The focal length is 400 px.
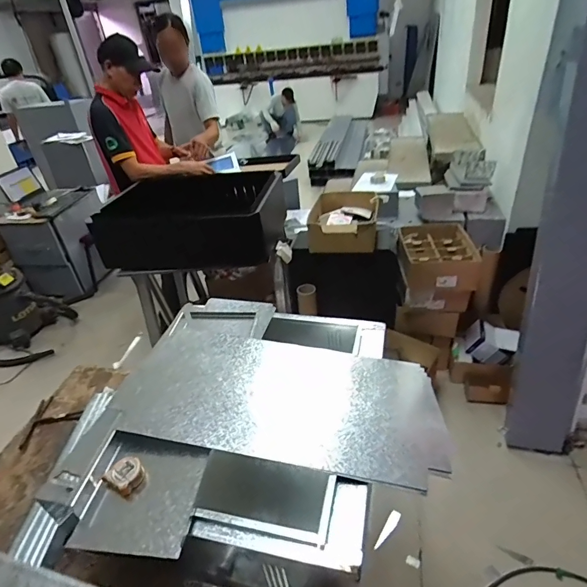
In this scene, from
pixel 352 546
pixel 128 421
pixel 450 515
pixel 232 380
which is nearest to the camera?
pixel 352 546

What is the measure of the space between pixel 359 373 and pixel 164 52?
87.35 inches

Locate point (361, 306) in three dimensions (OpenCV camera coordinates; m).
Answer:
(0.326, 0.061, 1.889)

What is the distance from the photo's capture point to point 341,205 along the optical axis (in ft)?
6.698

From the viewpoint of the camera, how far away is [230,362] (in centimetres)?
93.6

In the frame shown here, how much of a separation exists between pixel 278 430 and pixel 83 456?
0.382 meters

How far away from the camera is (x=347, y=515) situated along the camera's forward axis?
0.686m

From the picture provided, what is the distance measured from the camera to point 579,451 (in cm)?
165.4

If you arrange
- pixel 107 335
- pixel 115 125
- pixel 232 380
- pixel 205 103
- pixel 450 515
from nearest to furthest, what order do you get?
pixel 232 380
pixel 450 515
pixel 115 125
pixel 205 103
pixel 107 335

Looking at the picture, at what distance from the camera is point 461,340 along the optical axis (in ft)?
6.406

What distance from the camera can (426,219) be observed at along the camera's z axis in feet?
7.116

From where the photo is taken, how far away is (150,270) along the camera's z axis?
165.8 cm

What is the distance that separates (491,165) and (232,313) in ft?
5.500

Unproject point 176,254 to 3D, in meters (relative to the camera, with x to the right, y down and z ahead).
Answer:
(-0.479, -0.158, 1.625)

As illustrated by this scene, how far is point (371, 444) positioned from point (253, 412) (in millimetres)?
246

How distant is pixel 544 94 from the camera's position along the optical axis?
1.675 metres

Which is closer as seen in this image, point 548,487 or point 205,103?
point 548,487

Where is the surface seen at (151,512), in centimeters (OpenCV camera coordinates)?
(-24.3, 37.5, 67.7)

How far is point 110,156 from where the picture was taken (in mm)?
1873

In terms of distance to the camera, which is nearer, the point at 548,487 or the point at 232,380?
the point at 232,380

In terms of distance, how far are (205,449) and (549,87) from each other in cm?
185.0

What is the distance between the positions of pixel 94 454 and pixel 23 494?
0.402 metres

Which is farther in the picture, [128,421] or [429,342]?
[429,342]
